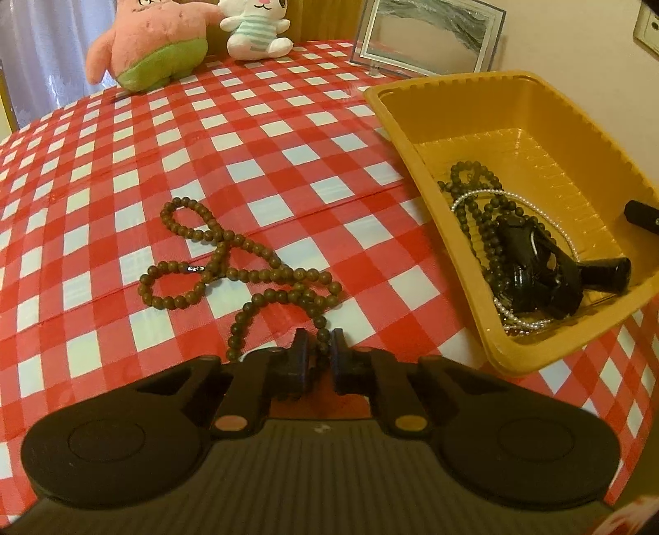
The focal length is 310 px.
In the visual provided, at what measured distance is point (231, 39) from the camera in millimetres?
362

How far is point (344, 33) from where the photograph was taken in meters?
0.54

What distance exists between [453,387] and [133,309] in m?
0.18

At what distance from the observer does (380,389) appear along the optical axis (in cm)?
7.5

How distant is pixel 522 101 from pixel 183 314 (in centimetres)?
37.4

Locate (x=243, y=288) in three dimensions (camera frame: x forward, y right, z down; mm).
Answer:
(187, -49, 17)

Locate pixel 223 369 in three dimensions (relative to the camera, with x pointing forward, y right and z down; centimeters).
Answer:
(8.9, -3.1, 3.4)

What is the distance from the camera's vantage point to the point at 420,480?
4.3 centimetres

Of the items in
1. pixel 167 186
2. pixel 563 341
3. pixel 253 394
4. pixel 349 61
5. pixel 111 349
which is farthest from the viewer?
pixel 349 61

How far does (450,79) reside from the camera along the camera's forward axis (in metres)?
0.24

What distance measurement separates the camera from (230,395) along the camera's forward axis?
7.0 centimetres

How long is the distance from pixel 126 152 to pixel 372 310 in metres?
0.30

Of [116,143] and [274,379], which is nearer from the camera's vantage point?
[274,379]

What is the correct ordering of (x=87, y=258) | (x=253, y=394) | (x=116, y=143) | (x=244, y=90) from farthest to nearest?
(x=244, y=90)
(x=116, y=143)
(x=87, y=258)
(x=253, y=394)

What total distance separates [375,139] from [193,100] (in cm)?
24.1

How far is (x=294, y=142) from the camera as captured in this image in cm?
28.1

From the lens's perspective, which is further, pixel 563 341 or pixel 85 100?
pixel 85 100

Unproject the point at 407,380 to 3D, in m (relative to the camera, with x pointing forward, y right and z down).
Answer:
(0.080, 0.024, 0.034)

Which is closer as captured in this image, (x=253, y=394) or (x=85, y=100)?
(x=253, y=394)

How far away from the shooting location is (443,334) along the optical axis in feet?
0.57

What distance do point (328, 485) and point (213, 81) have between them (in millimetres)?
475

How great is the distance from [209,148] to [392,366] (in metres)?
0.27

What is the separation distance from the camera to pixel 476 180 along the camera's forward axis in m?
0.24
